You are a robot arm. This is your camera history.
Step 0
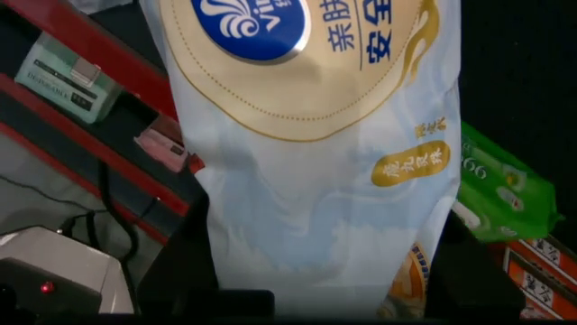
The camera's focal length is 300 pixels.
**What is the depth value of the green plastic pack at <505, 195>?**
23.6 cm.

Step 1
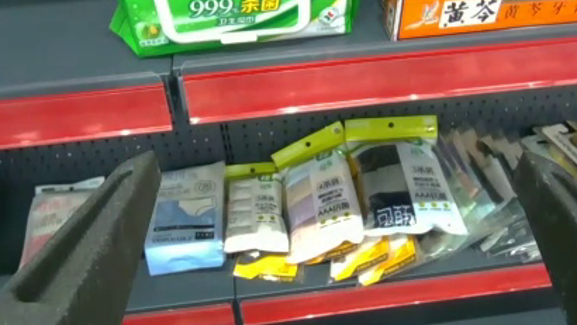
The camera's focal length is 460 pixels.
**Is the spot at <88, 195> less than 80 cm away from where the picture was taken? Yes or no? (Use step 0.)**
No.

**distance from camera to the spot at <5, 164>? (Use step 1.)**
81.3 cm.

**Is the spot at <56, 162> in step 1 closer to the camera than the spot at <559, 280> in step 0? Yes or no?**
No.

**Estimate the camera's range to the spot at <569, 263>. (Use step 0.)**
30.7 cm.

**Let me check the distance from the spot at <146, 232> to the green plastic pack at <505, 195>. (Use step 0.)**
104.2 cm.

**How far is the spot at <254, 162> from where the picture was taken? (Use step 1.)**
81.2 cm.

